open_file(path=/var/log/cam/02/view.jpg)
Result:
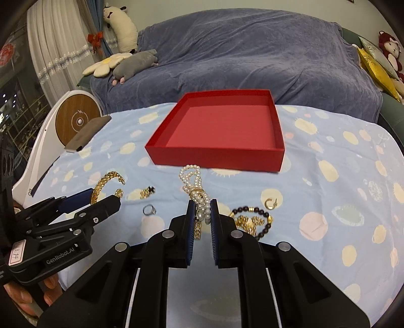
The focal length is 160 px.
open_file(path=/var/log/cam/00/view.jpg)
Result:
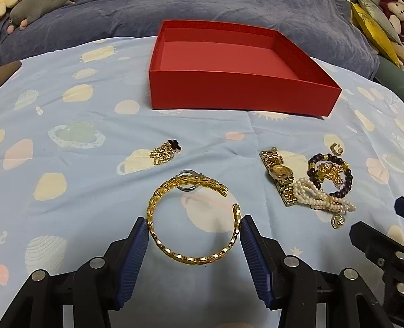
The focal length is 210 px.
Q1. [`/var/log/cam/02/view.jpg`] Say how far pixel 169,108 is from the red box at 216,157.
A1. 0.312 meters.

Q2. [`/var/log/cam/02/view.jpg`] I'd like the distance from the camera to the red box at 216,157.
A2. 0.246 meters.

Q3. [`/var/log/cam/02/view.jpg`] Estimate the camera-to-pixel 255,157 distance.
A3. 0.227 meters.

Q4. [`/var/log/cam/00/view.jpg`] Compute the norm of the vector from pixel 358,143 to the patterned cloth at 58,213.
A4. 0.366 meters.

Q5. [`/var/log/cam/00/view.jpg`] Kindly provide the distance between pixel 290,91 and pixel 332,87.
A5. 0.064 meters.

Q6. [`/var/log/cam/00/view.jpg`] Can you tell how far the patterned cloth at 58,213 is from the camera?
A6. 0.137 meters.

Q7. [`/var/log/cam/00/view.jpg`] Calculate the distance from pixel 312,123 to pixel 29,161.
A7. 0.338 meters.

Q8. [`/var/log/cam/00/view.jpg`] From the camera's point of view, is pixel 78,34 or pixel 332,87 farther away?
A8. Pixel 78,34.

